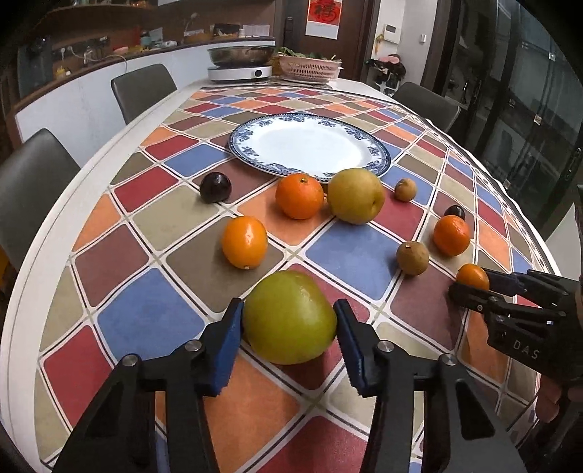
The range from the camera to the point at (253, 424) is 0.09 meters.
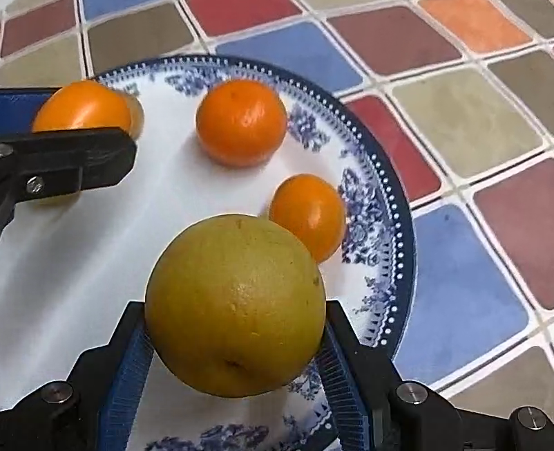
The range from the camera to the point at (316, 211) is 0.15 meters.
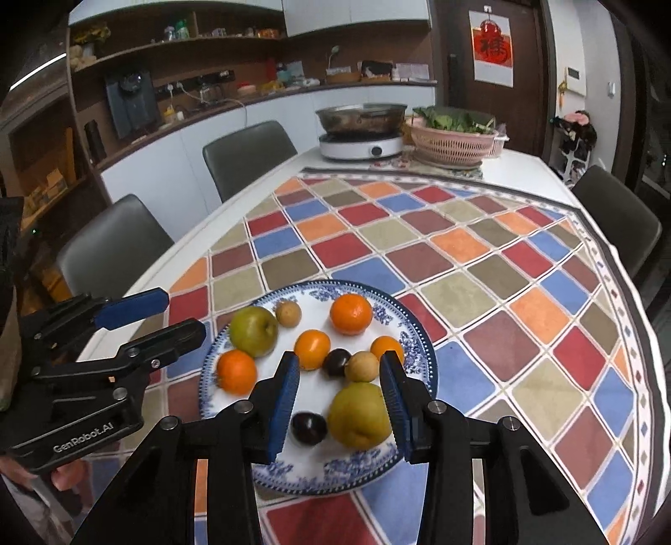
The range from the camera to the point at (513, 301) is 0.25 meters.
